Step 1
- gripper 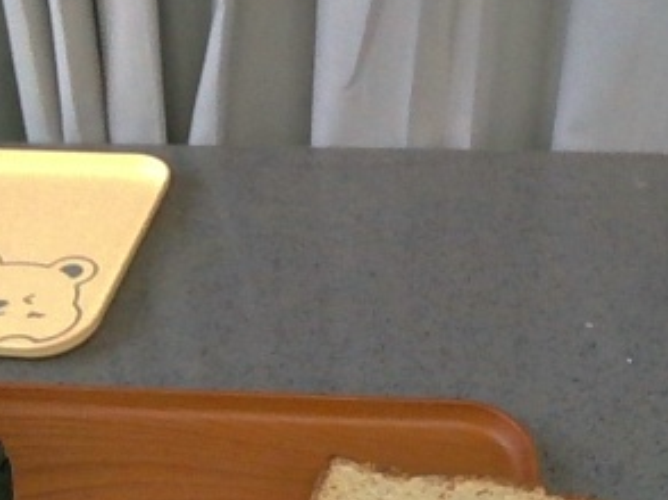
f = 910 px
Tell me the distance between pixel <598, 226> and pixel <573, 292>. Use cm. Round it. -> 9
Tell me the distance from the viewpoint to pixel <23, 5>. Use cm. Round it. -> 64
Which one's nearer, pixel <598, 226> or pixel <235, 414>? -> pixel <235, 414>
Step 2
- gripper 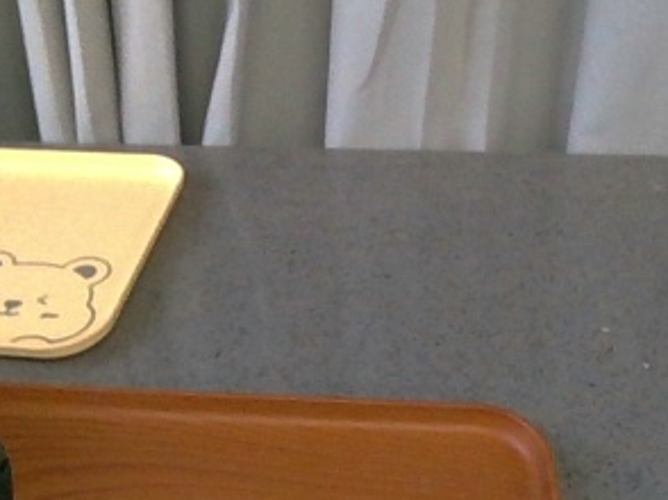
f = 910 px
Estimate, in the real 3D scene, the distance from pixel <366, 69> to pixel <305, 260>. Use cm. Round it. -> 15
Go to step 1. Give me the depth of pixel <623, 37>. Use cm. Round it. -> 63
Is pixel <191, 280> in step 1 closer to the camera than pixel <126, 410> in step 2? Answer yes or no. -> No
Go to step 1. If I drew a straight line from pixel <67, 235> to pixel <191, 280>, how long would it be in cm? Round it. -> 11
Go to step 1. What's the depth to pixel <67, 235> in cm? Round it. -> 61
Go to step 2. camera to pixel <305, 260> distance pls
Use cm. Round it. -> 58
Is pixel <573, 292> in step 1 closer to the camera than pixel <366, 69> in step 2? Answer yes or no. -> Yes
